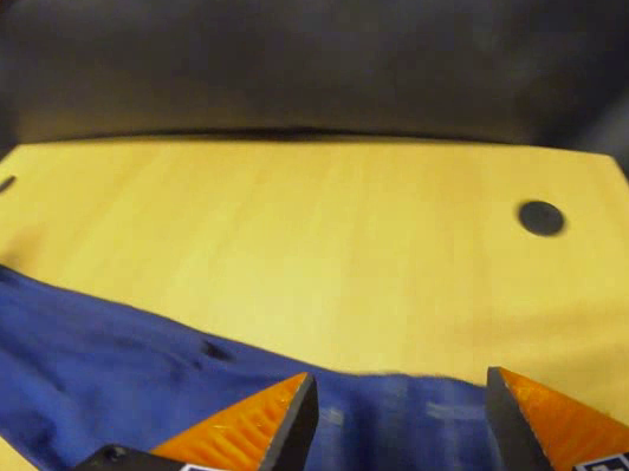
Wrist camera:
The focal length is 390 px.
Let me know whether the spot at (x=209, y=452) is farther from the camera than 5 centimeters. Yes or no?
Yes.
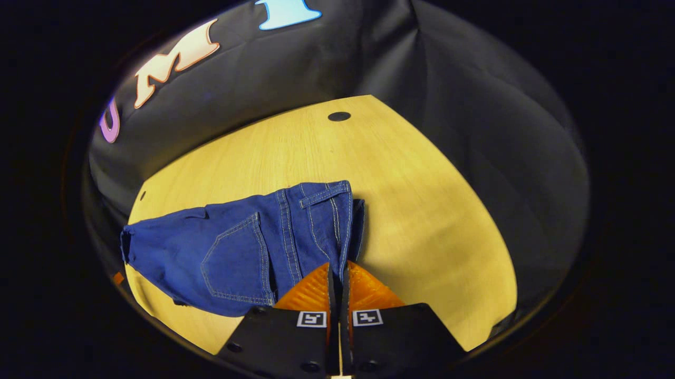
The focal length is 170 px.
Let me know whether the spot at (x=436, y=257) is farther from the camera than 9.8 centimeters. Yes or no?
Yes.
